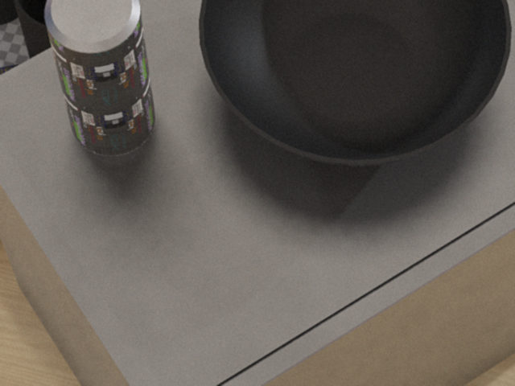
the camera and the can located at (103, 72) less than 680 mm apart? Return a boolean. false
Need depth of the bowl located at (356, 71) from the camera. around 1013 mm
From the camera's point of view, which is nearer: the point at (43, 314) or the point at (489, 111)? the point at (489, 111)
